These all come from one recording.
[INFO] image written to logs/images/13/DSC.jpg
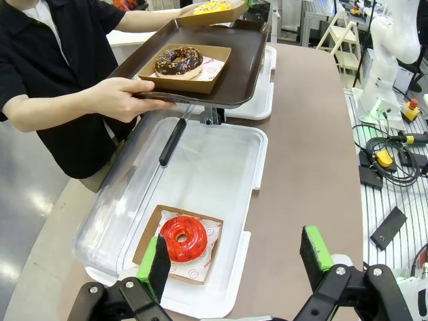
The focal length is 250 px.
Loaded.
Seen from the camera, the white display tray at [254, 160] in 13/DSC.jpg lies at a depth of 58 cm.
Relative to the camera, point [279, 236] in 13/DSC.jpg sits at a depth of 47 cm.
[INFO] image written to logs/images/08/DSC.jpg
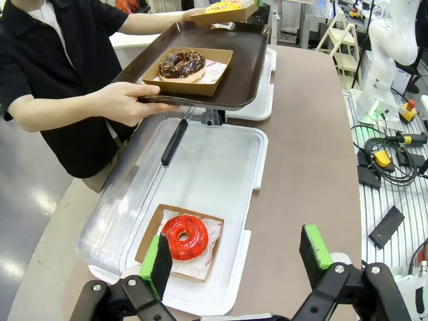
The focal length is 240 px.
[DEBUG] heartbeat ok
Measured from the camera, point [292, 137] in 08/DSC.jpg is 63 cm away.
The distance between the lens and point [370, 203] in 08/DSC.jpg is 64 cm.
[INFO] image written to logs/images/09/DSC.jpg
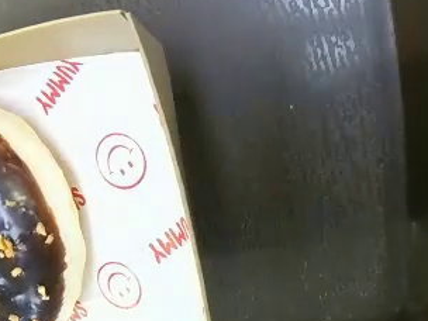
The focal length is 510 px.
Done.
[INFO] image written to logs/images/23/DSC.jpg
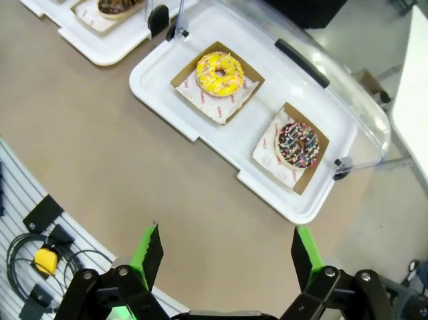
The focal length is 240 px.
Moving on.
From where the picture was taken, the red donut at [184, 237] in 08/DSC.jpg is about 45 cm away.
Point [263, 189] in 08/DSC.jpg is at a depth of 54 cm.
